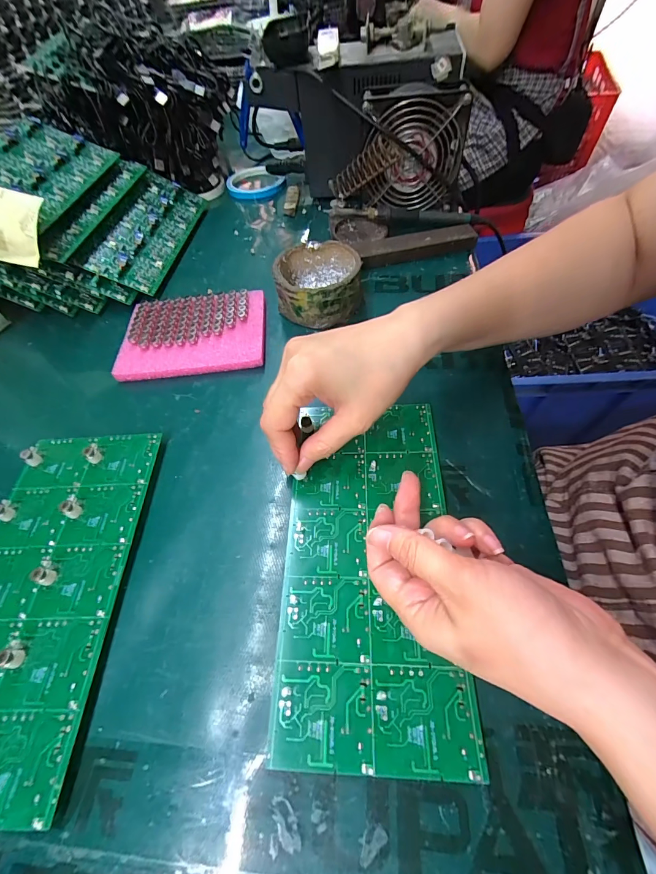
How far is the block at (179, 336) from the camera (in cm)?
35.7
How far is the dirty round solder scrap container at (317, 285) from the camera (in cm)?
36.5
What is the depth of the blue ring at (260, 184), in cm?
54.1
